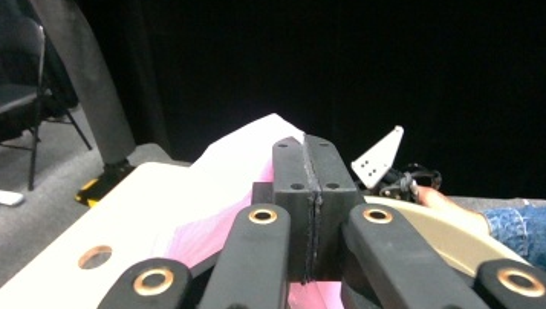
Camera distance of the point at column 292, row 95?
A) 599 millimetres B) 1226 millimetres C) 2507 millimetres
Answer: B
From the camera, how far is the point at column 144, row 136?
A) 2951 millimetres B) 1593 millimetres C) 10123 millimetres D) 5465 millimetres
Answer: B
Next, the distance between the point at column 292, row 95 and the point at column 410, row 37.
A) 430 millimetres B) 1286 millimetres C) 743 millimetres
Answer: A
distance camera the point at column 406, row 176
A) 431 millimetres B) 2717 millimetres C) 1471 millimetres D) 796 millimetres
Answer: A
